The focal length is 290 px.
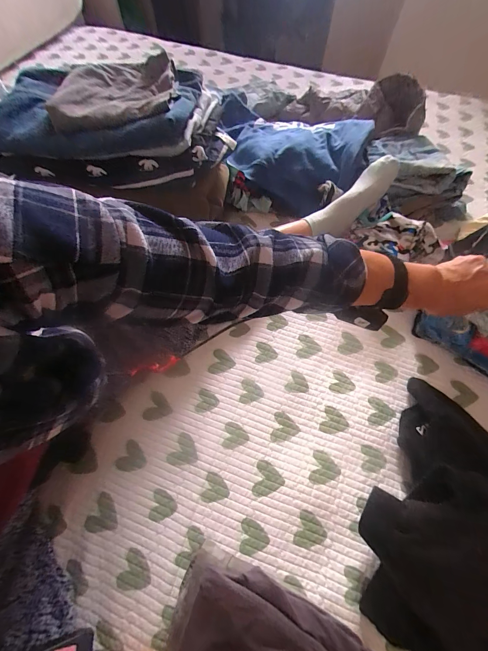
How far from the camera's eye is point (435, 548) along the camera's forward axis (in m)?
0.349

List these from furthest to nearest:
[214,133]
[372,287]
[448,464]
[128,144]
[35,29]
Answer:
[35,29] → [214,133] → [128,144] → [448,464] → [372,287]

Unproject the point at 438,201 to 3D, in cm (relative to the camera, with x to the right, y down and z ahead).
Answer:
(47.5, -30.4, 69.9)

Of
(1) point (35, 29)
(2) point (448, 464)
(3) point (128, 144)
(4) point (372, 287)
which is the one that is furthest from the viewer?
(1) point (35, 29)

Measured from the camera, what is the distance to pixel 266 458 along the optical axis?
488 mm

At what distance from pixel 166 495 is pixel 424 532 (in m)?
0.368

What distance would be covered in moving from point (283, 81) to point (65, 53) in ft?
2.674

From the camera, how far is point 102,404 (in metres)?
0.520

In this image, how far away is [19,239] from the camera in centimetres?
14.6

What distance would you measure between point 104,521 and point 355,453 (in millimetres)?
421

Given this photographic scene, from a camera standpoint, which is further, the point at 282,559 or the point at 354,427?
the point at 354,427

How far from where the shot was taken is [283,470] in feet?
1.569

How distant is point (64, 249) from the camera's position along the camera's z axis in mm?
160

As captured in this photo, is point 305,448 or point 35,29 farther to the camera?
point 35,29

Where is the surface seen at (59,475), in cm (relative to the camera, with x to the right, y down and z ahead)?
(-30.7, 24.8, 47.4)

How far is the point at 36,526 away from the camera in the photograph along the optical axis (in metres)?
0.437

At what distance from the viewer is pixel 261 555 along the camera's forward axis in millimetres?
427

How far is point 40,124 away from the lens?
0.485 m

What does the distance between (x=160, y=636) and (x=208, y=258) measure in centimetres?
51.2

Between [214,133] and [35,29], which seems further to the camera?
[35,29]

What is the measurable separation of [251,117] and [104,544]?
106.8 centimetres

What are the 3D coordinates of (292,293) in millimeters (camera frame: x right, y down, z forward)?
(50, -33, 296)

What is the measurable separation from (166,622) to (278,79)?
1.554 meters
